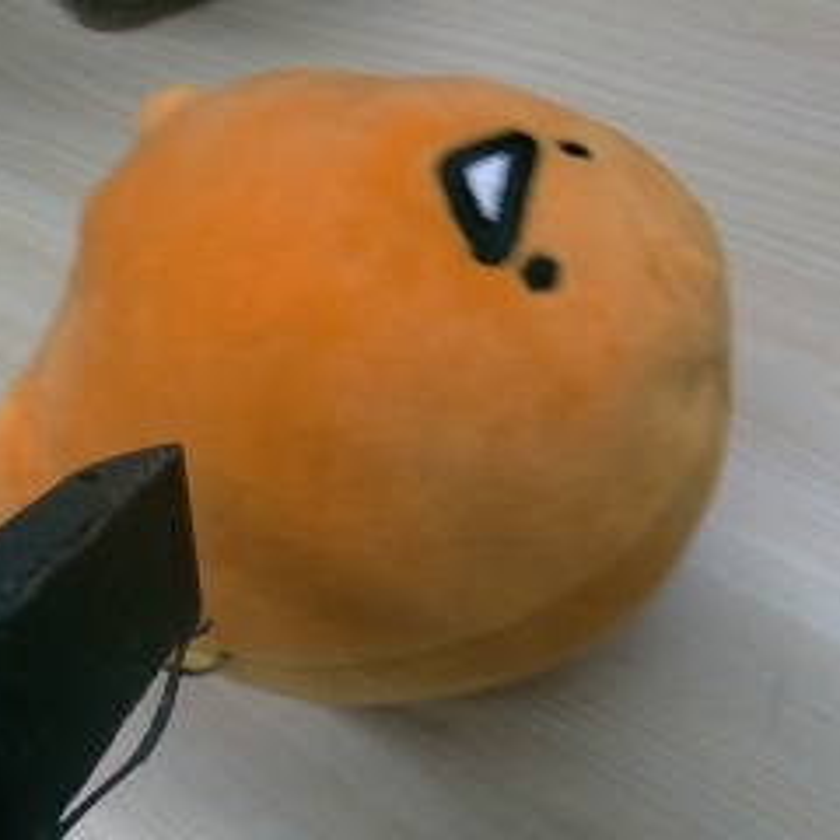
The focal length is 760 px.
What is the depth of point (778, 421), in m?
0.208
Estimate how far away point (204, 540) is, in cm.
11.0
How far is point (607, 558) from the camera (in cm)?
11.8
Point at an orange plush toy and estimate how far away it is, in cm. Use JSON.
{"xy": [393, 306], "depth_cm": 10.7}
